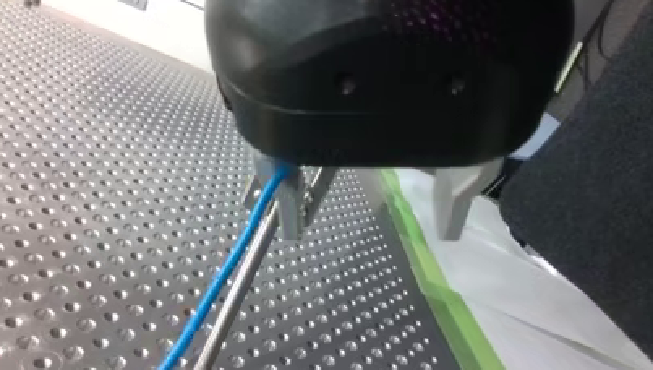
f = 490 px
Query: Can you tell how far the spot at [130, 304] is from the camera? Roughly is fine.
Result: 28 centimetres.
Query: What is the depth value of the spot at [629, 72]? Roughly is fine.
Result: 78 centimetres.
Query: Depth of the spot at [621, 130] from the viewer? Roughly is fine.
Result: 76 centimetres.
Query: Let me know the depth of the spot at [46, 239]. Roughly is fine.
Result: 30 centimetres.
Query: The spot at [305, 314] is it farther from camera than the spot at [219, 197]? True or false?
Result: False.
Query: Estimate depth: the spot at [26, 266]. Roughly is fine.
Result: 27 centimetres.
